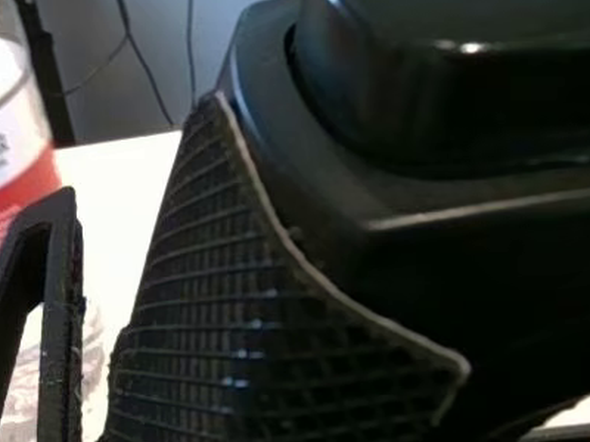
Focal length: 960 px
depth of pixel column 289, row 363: 5.7 cm
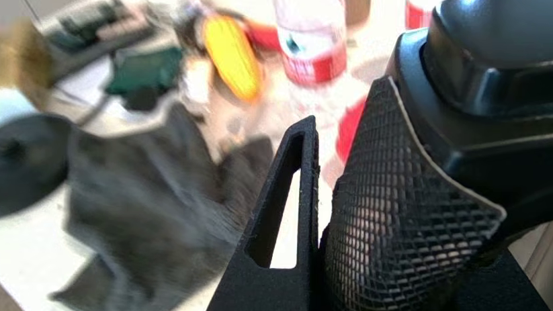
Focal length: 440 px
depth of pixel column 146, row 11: 65.1 cm
